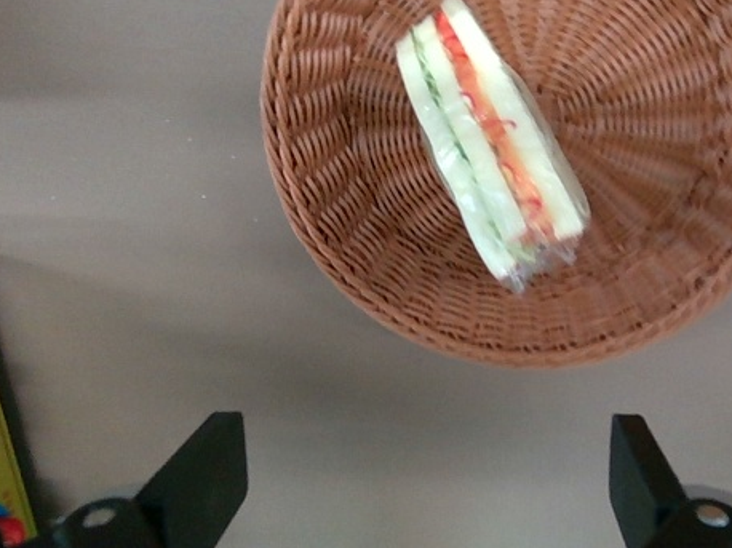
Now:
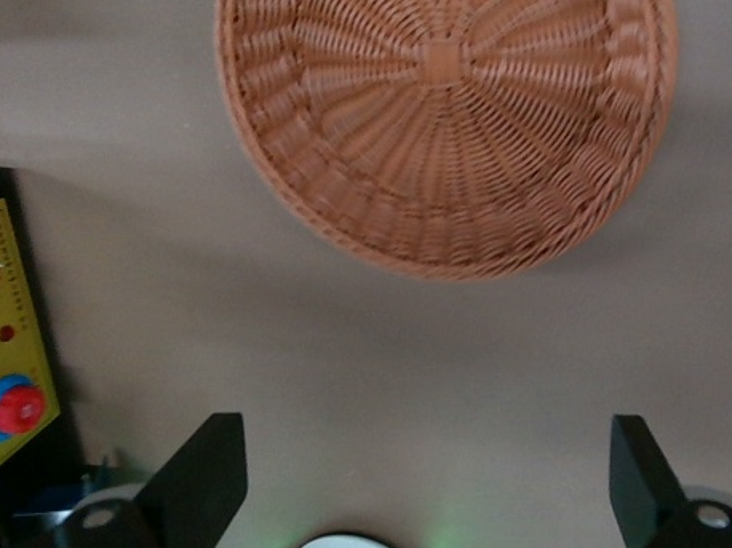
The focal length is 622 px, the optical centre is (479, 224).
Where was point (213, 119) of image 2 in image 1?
[238, 188]
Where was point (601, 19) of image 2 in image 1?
[714, 68]
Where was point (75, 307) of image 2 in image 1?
[58, 411]
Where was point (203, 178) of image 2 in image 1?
[225, 256]
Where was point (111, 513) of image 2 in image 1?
on the gripper
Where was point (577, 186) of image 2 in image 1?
[687, 255]
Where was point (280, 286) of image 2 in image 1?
[318, 374]
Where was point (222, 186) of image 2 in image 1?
[249, 264]
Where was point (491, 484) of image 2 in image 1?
out of view
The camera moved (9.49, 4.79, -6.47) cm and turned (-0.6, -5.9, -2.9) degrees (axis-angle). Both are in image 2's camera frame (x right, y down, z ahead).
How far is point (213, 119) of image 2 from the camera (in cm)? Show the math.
Same point in image 1: (238, 188)
Lens distortion: small
Without the rotation = (238, 188) rotated by (0.6, 5.9, 2.9) degrees = (311, 173)
Disparity in x = 311 - 213 = 98 px
Pixels from centre = 311 - 479 = -168 px
Depth = (focal length * move right - pixels from centre * move ahead) / disparity = (622 * 9.49 - (-168) * (-6.47)) / 98 = (5902.78 - 1086.96) / 98 = 4815.82 / 98 = 49.1 cm
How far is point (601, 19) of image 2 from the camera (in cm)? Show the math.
Same point in image 1: (714, 68)
Lens distortion: small
Without the rotation = (714, 68) rotated by (0.6, 5.9, 2.9) degrees = (799, 68)
Disparity in x = 799 - 601 = 198 px
Pixels from centre = 799 - 479 = 320 px
Depth = (focal length * move right - pixels from centre * move ahead) / disparity = (622 * 9.49 - 320 * (-6.47)) / 198 = (5902.78 - (-2070.4)) / 198 = 7973.18 / 198 = 40.3 cm
